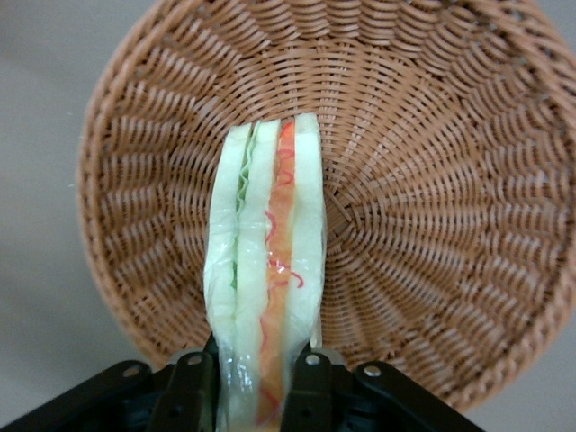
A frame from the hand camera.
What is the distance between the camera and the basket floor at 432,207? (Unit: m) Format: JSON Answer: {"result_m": 0.225}
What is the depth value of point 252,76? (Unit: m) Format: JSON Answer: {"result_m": 0.219}
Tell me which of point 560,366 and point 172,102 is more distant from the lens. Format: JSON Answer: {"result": "point 560,366"}
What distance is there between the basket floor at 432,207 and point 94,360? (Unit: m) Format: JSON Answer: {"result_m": 0.309}
